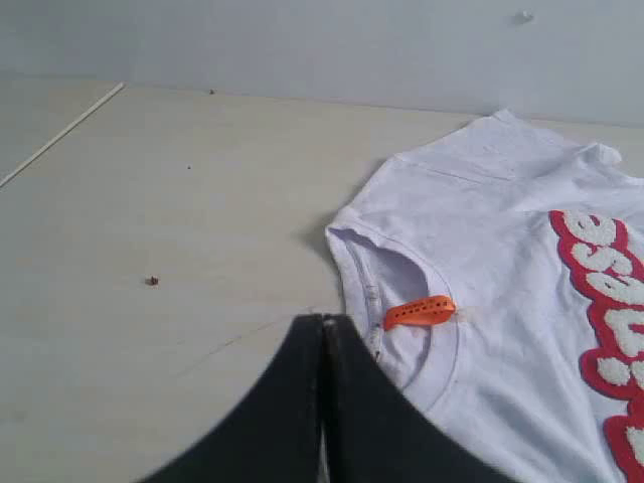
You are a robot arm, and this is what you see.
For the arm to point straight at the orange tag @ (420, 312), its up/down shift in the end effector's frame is 105 mm down.
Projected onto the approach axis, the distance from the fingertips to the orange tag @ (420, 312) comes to 191 mm.
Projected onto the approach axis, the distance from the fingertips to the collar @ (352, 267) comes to 254 mm.
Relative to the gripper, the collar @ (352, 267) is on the right.
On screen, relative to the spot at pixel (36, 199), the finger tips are lower.
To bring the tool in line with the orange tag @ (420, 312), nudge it right.
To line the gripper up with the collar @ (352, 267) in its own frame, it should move 24 mm right and 102 mm down.
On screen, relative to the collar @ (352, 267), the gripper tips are lower.
